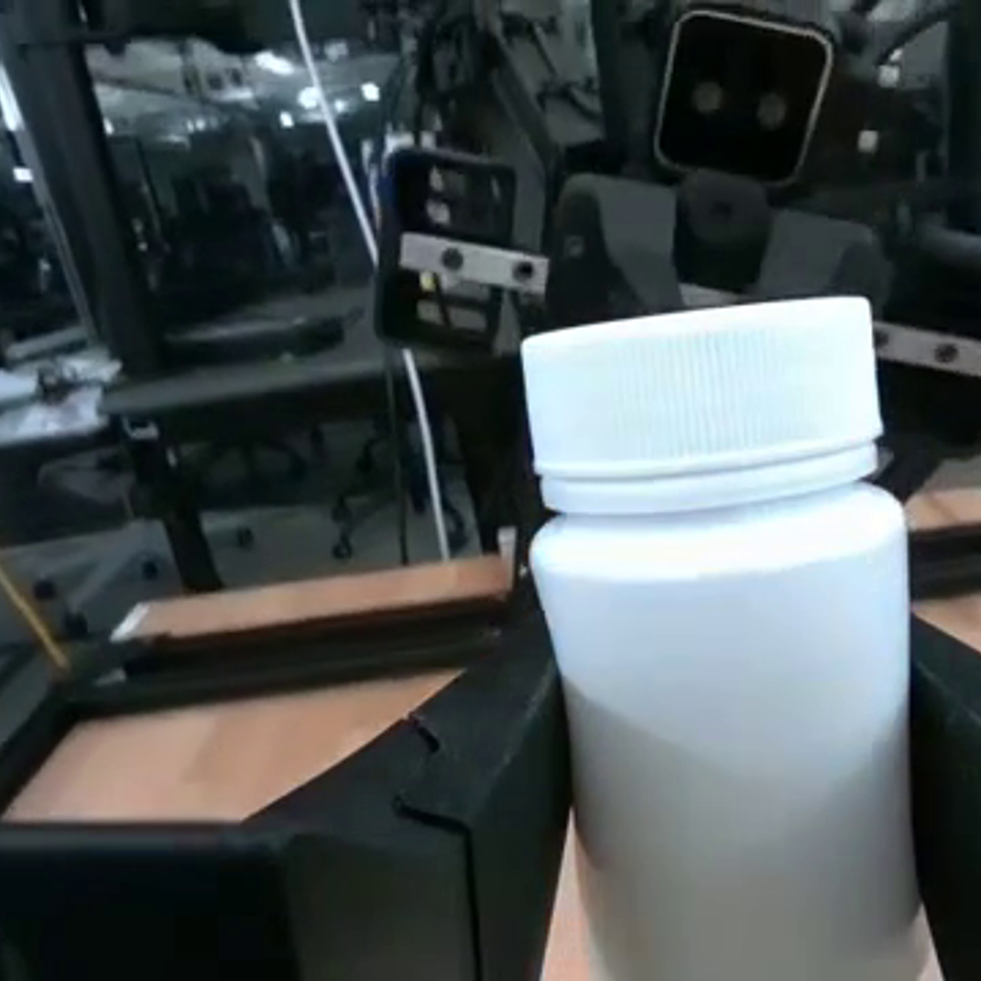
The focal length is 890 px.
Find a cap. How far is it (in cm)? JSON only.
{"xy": [709, 391], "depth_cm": 7.8}
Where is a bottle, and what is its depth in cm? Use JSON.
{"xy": [723, 543], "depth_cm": 7.9}
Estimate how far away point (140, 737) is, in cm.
57.1
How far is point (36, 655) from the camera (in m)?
2.518
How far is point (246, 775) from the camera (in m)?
0.522
